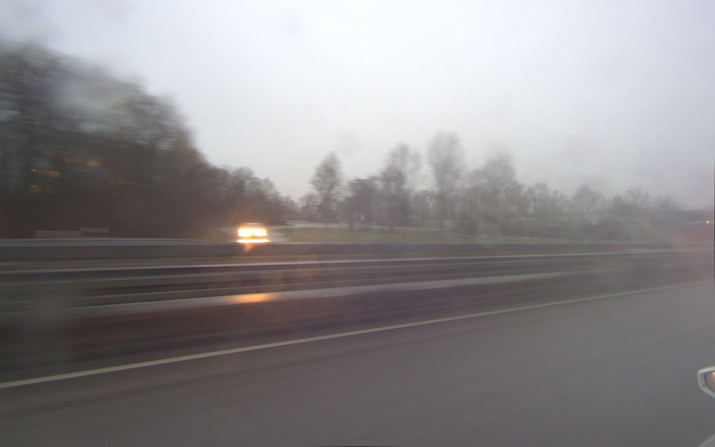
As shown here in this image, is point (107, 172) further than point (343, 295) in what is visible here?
Yes

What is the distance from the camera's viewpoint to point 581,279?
10.3 meters

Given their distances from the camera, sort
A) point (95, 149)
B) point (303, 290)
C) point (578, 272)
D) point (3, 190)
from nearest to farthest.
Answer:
point (303, 290) → point (578, 272) → point (3, 190) → point (95, 149)

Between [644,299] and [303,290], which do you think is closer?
[303,290]

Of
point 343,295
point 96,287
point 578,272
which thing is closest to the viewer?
point 96,287

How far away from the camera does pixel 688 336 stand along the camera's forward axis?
5.41 m

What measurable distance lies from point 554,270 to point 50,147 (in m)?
26.8

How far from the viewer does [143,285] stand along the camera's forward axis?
4.86 m

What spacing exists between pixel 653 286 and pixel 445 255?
661 centimetres

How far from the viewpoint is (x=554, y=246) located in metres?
10.0

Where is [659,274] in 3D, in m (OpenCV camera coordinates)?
(9.76, 1.52, 11.96)

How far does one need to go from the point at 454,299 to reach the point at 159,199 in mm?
28571

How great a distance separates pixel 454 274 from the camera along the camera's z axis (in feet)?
25.4

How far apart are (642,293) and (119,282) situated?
10.4 m

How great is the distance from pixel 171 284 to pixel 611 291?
9.71 meters

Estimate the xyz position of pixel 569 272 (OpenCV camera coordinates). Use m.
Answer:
(6.77, 1.45, 11.83)

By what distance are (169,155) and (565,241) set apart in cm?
3466

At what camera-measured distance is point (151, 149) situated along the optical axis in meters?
37.0

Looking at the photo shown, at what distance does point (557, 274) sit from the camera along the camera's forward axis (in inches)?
416

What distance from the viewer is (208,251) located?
17.6 feet

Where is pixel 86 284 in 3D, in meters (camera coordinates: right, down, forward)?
(-3.37, 0.69, 4.52)

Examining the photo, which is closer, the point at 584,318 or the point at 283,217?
the point at 584,318

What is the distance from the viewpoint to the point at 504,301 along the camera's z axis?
7843mm
